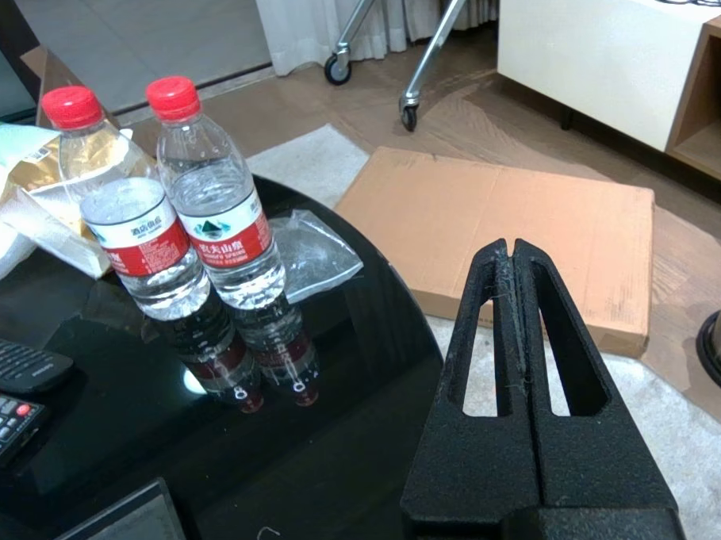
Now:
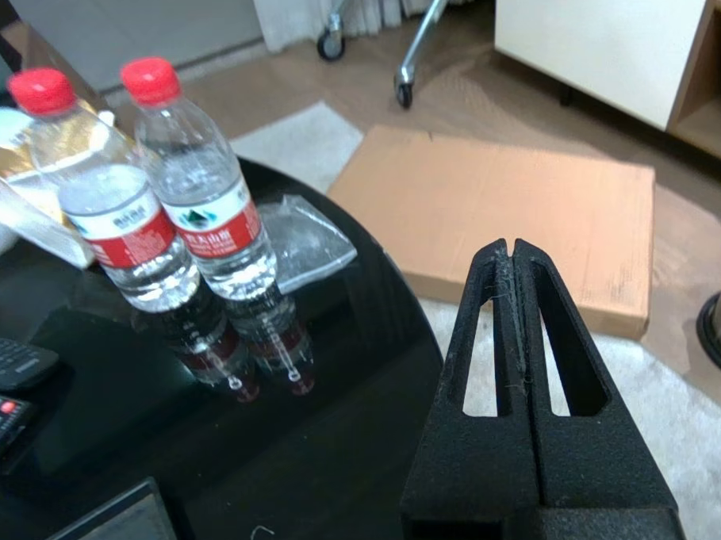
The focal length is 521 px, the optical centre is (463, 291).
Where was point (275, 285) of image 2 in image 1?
[283, 296]
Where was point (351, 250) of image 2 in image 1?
[358, 263]
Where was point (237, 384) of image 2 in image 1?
[242, 394]
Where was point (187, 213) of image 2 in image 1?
[202, 224]
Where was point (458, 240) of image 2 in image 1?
[461, 257]
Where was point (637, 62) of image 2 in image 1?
[635, 86]
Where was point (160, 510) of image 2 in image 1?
[169, 510]
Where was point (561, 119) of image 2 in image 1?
[562, 141]
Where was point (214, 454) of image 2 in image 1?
[222, 458]
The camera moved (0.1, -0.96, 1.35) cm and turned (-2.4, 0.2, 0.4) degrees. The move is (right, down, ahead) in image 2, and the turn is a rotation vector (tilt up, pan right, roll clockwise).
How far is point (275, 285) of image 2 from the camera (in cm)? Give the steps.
Match in image 1: (283, 296)
Lens distortion: small
Corrected for the turn = (283, 296) rotated by (2.4, -0.2, -0.4) degrees = (281, 275)
Disparity in y = 275 − 285 = -10 px
Pixels from centre = 275 − 291 = -16 px
Depth = (focal length × move down − pixels from centre × move ahead) ÷ disparity = (521 × (-0.96) − (-16) × 1.35) ÷ (-10) = (-500.16 − (-21.6)) ÷ (-10) = -478.56 ÷ (-10) = 47.9 cm
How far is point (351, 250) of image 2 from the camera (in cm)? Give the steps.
Match in image 1: (358, 263)
Lens distortion: small
Corrected for the turn = (358, 263) rotated by (2.4, -0.2, -0.4) degrees = (356, 242)
Disparity in y = 242 − 250 = -8 px, too small to triangulate
Depth ≈ 50.0 cm
